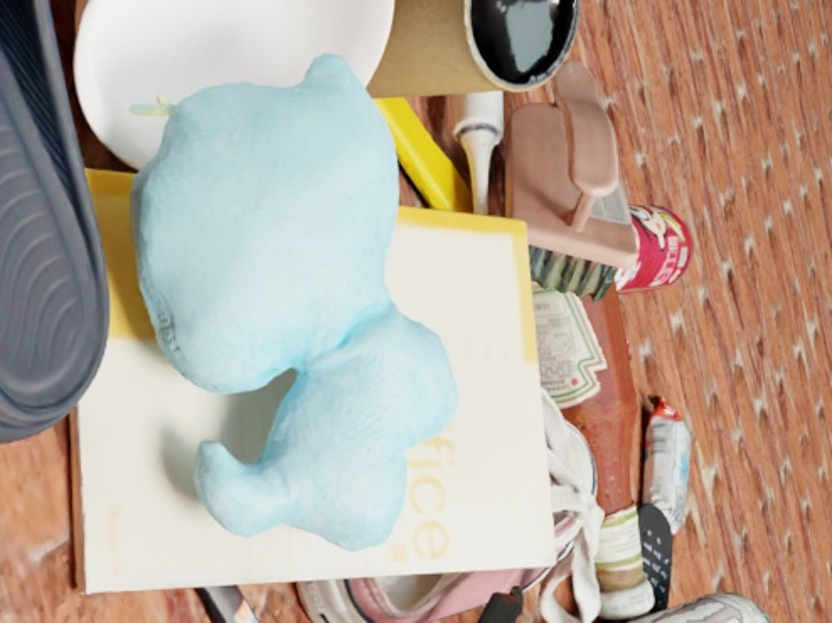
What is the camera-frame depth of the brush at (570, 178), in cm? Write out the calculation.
Edge pixels: (553, 76), (601, 298)
Actual span across the view ≈ 11.3 cm
Span in pixels = √((601 - 553)² + (298 - 76)²) = 227 px
Focal length ≈ 1550 px
Depth = focal length · actual span / span in pixels = 1550 · 11.3 / 227 = 77.2 cm
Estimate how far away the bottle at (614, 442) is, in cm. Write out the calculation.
Edge pixels: (569, 294), (642, 615)
Actual span across the view ≈ 17.6 cm
Span in pixels = √((642 - 569)² + (615 - 294)²) = 329 px
Depth = focal length · actual span / span in pixels = 1550 · 17.6 / 329 = 82.9 cm
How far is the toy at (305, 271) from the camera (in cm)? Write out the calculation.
Edge pixels: (233, 82), (353, 551)
Actual span across the view ≈ 16.6 cm
Span in pixels = √((353 - 233)² + (551 - 82)²) = 484 px
Depth = focal length · actual span / span in pixels = 1550 · 16.6 / 484 = 53.2 cm
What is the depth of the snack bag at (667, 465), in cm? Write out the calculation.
Edge pixels: (675, 409), (671, 530)
Actual span across the view ≈ 7.6 cm
Span in pixels = √((675 - 671)² + (530 - 409)²) = 121 px
Depth = focal length · actual span / span in pixels = 1550 · 7.6 / 121 = 97.4 cm
